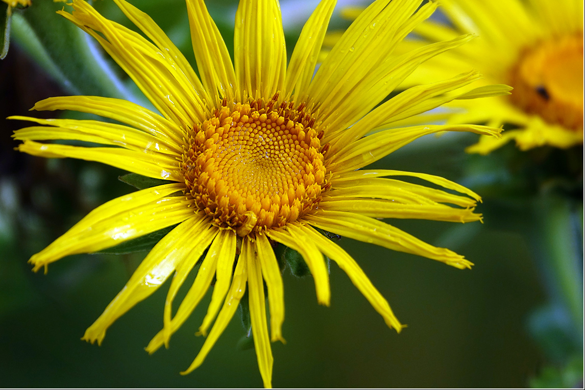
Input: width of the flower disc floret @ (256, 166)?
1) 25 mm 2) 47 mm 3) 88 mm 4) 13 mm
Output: 1
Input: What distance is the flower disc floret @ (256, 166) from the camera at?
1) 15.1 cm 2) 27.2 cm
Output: 1
